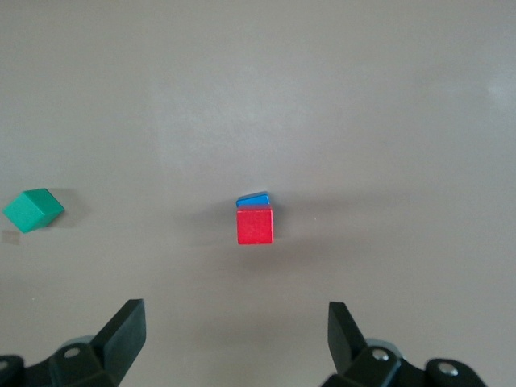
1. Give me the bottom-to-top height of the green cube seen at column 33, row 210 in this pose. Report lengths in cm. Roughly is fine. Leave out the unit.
5
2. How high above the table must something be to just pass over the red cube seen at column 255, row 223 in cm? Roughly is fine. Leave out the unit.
10
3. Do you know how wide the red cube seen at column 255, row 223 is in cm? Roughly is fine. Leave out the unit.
5
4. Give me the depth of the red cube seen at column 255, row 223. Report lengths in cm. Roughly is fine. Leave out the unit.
43
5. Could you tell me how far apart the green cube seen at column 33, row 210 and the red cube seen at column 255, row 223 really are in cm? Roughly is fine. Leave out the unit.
35
